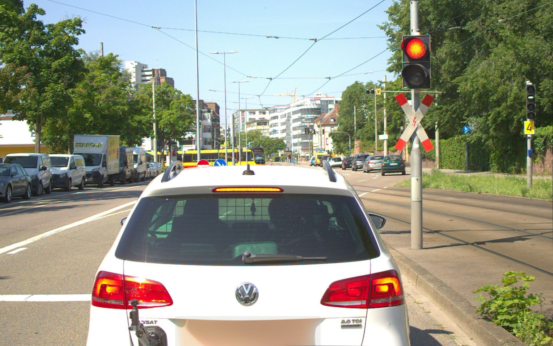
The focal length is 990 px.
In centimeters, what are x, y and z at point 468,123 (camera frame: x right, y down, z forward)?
(1177, -278, 5993)

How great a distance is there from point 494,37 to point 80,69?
76.9ft

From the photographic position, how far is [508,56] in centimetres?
5388

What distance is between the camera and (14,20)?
110 ft

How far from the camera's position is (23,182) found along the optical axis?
38373mm

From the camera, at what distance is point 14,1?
34.9 metres

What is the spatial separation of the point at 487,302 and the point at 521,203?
1906cm

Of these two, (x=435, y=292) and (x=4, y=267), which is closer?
(x=435, y=292)

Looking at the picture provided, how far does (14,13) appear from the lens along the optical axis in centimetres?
3314

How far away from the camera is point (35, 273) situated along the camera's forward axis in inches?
499

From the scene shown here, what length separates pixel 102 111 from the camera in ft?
214

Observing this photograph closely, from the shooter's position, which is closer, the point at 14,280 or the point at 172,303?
the point at 172,303

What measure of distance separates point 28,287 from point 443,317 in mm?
5012

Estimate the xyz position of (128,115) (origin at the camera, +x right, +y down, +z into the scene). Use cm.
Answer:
(-1106, -406, 7491)

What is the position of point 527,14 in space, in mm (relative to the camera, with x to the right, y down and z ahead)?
(13523, -8230, 52764)

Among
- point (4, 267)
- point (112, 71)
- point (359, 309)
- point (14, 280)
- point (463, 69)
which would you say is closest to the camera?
point (359, 309)

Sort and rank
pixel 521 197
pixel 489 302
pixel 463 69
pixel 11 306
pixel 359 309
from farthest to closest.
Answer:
pixel 463 69 > pixel 521 197 > pixel 11 306 > pixel 489 302 > pixel 359 309

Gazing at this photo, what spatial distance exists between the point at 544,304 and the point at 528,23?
47.0 meters

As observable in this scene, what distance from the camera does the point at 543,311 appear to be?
8.35 meters

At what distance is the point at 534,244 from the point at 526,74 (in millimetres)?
37889

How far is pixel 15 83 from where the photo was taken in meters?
47.4

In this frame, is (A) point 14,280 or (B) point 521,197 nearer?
(A) point 14,280

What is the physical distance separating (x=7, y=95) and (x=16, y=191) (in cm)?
1166
